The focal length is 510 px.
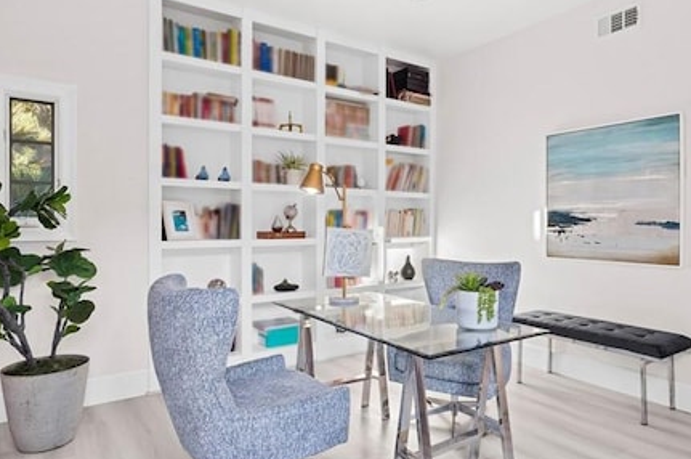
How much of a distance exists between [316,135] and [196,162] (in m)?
0.99

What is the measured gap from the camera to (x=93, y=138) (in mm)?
3475

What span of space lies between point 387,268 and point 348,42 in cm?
211

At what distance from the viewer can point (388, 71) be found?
4955 millimetres

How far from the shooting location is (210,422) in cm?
188

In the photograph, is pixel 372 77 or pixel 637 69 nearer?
pixel 637 69

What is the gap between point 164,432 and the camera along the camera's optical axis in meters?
3.02

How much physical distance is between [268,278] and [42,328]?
5.30 ft

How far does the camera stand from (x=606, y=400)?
3342mm

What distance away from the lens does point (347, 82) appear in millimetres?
4829

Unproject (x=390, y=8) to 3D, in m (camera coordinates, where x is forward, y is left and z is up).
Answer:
(3.92, -0.35, 1.70)

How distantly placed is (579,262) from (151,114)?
3289 mm

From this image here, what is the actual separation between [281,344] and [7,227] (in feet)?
7.00

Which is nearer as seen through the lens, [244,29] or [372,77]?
[244,29]

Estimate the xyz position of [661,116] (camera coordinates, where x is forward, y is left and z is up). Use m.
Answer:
(3.22, -2.08, 0.75)

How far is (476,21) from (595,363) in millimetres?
2816

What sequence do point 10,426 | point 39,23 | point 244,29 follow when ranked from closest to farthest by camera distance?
point 10,426 < point 39,23 < point 244,29

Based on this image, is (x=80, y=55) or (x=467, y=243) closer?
(x=80, y=55)

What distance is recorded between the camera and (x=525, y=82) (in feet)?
13.8

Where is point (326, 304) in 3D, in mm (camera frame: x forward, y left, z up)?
(2973, 103, -426)

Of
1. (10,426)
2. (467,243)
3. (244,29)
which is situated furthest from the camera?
(467,243)

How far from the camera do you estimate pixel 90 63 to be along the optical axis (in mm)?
3466

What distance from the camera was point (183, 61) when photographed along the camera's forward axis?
3789 millimetres
